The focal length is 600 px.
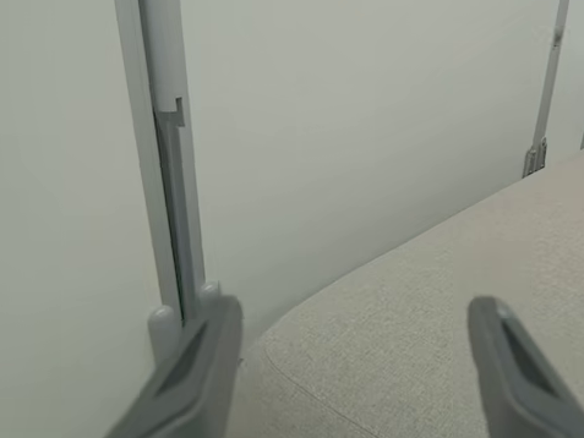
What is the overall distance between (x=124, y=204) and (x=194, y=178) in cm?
9.8

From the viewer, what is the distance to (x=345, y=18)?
88.6 centimetres

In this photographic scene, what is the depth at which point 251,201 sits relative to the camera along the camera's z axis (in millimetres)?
863

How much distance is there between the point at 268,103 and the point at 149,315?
0.32m

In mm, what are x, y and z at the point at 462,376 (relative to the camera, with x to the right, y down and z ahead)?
(139, 128, 464)

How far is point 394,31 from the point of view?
971 millimetres

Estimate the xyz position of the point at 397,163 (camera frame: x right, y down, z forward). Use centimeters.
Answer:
(19.5, -10.1, 109.0)

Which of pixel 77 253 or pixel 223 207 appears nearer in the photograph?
pixel 77 253

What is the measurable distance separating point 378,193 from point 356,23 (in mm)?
306

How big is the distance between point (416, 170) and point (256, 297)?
0.43 m

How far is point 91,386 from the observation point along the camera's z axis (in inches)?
29.70

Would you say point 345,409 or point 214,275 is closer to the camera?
point 345,409

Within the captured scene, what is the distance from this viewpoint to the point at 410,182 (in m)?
1.14

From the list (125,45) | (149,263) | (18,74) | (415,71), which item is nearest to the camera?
(18,74)

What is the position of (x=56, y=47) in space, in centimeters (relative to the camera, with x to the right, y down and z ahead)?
(-22.3, -16.4, 62.2)

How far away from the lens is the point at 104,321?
2.439 ft

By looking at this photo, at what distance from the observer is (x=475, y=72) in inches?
46.58

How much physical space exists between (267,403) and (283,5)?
1.684 feet

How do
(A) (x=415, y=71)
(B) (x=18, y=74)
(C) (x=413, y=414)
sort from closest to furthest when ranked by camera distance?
(C) (x=413, y=414) < (B) (x=18, y=74) < (A) (x=415, y=71)

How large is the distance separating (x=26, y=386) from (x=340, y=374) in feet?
1.28

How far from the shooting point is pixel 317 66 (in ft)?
2.87

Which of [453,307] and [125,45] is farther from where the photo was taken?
[125,45]

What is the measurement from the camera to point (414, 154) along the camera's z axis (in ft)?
3.69
